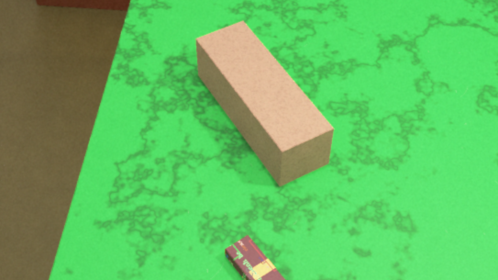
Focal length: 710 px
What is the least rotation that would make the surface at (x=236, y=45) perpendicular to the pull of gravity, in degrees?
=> 0 degrees
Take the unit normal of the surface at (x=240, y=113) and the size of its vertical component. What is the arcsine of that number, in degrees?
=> 0 degrees
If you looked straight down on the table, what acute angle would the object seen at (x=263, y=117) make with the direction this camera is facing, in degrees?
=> 30 degrees
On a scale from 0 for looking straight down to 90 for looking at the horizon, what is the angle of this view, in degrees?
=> 39 degrees
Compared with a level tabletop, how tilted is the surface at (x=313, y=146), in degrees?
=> 90 degrees
